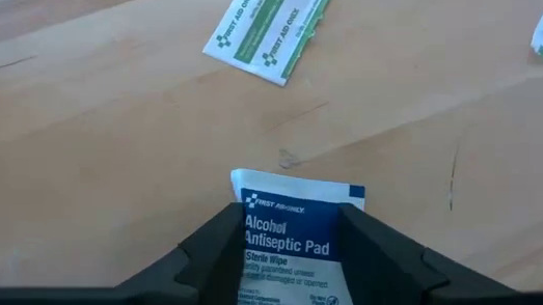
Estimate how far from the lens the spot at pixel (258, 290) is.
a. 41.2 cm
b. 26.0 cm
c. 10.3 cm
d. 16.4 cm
c. 10.3 cm
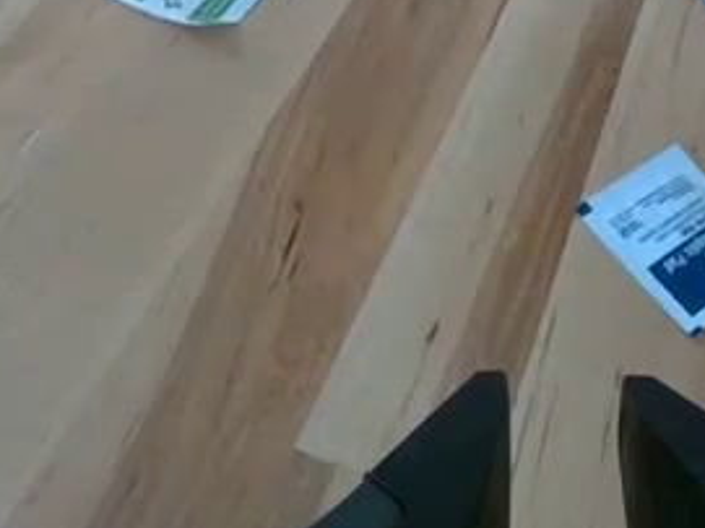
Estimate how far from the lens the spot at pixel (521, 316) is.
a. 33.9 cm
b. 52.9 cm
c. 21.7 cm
c. 21.7 cm
